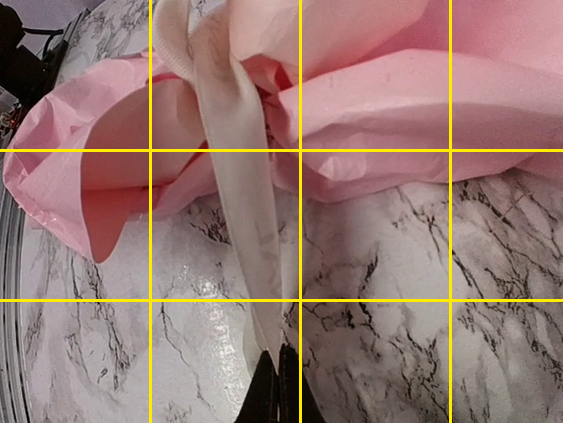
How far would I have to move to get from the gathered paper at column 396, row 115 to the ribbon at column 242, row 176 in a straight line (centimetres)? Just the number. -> 4.4
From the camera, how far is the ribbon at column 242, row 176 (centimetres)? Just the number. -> 8.3
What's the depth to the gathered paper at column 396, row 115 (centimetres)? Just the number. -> 6.9
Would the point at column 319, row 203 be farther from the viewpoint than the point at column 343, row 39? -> yes
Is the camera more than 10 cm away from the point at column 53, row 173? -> no
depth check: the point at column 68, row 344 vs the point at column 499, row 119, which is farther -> point at column 68, row 344
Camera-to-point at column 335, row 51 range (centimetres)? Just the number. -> 8.1
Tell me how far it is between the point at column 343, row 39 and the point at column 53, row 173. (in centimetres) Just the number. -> 9.2
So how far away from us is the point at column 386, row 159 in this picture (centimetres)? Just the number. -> 9.4
